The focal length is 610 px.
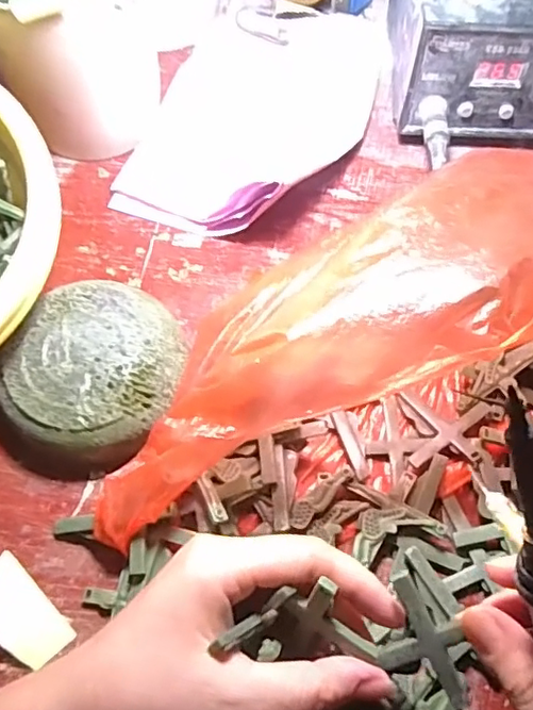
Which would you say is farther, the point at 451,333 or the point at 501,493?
the point at 501,493

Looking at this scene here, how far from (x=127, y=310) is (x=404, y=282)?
16.1 centimetres

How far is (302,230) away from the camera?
0.421 metres

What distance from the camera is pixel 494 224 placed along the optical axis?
0.968ft

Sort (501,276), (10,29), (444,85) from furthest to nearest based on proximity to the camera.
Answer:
(444,85), (10,29), (501,276)

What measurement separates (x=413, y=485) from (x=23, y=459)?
21.8 centimetres

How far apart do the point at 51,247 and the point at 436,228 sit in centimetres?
20.0

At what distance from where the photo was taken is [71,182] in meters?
0.440

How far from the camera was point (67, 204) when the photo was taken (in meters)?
0.431

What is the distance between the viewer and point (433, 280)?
27.4 centimetres

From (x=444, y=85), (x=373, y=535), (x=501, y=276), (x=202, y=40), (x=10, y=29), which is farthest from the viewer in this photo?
(x=202, y=40)

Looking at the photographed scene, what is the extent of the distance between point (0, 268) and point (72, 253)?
0.104 metres

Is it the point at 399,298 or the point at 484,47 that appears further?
the point at 484,47

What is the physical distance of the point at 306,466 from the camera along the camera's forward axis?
344 millimetres

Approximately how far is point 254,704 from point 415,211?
0.744ft

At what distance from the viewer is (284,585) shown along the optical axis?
0.234 m

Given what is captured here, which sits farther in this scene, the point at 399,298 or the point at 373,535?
the point at 373,535

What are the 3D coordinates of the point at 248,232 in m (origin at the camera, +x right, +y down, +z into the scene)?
(-0.012, -0.082, 0.419)

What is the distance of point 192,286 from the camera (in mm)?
401

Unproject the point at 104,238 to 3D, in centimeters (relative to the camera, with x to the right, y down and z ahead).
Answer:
(-10.8, -7.7, 42.0)

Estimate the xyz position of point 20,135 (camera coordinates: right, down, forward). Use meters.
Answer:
(-0.134, -0.119, 0.347)

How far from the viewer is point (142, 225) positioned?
1.390 ft

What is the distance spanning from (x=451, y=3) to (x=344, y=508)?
1.017 ft
